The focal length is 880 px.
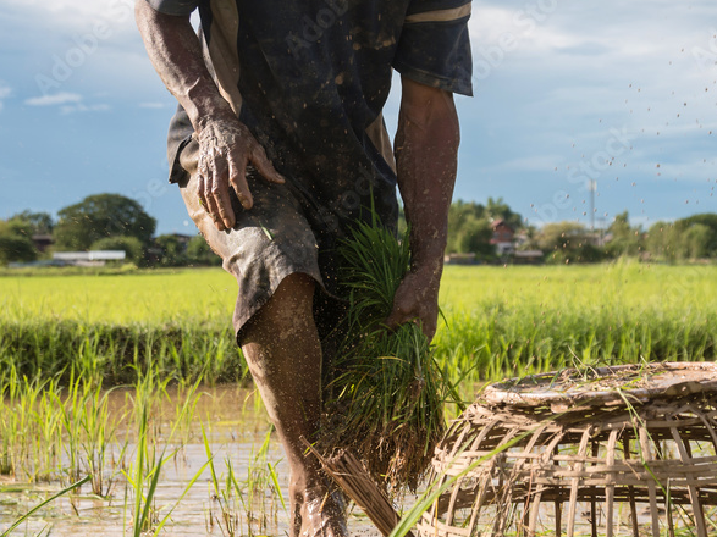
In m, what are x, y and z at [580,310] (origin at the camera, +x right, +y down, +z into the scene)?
(1.81, 0.34, 7.10)

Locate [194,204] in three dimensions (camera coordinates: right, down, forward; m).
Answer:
(-0.49, -0.19, 2.68)

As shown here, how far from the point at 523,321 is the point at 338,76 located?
4.39 meters

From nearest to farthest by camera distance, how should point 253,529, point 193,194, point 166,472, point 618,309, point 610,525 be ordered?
point 610,525 → point 193,194 → point 253,529 → point 166,472 → point 618,309

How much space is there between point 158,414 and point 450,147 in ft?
8.28

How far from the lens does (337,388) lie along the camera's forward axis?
8.49 ft

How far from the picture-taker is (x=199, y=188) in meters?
2.43

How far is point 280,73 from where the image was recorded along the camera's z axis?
2675 millimetres

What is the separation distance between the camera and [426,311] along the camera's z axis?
2.56m

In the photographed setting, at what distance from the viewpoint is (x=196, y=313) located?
8338mm

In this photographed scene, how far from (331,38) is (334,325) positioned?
888 mm

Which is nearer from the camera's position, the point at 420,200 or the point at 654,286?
the point at 420,200

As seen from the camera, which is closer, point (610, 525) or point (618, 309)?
point (610, 525)

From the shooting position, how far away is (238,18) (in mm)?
2733

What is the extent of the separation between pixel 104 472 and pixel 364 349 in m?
2.26

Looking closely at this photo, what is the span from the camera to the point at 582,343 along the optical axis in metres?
6.50

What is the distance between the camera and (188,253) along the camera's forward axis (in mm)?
4323

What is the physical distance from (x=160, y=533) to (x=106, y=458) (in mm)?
1371

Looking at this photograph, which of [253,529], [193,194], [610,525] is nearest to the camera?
[610,525]

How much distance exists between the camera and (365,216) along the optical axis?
284 cm

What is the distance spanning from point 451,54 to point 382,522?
1.50 meters

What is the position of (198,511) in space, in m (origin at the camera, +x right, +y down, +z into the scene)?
(-0.63, 0.96, 3.61)

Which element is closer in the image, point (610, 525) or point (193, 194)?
point (610, 525)
